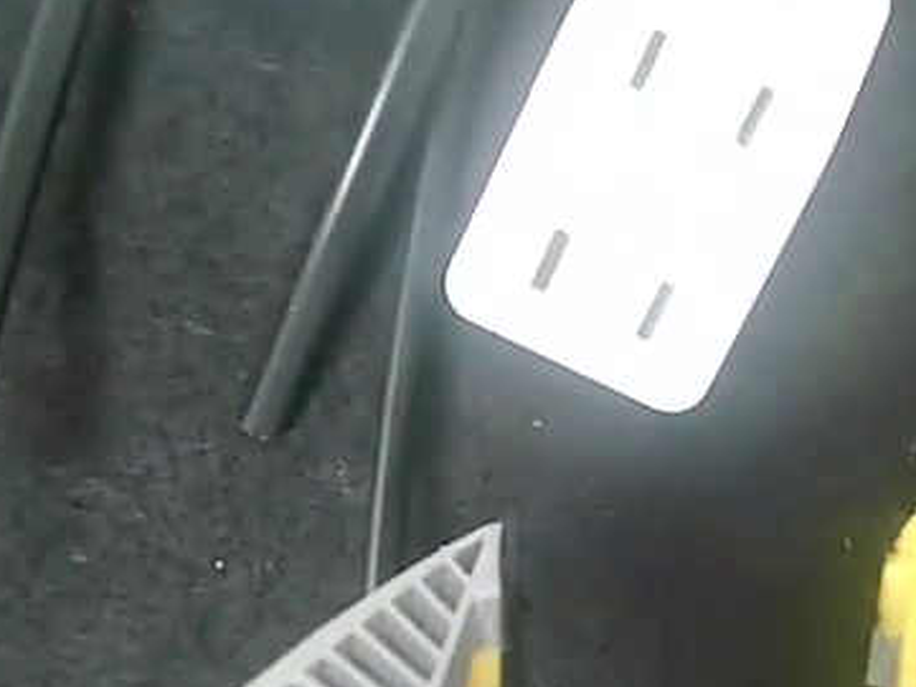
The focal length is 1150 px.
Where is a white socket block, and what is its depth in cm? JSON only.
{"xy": [671, 140], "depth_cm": 11.2}
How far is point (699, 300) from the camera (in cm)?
11.6
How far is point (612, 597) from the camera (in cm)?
14.8
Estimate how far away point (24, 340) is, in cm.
13.8
